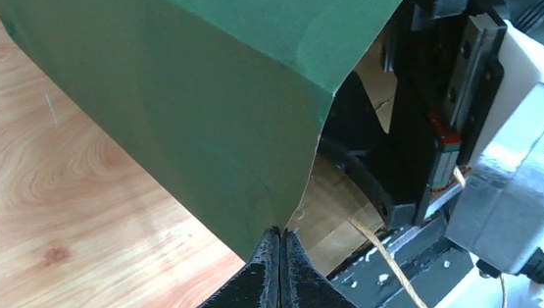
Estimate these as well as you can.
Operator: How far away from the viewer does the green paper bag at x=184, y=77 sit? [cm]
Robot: 14
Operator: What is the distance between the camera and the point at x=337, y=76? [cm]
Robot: 11
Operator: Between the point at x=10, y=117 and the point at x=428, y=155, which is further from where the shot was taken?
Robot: point at x=10, y=117
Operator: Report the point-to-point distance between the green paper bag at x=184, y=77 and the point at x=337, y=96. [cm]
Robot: 11
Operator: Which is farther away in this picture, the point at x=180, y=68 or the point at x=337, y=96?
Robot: point at x=337, y=96
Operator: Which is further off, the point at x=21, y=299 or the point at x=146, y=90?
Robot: point at x=21, y=299
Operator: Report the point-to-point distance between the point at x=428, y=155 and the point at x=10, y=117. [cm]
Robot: 27
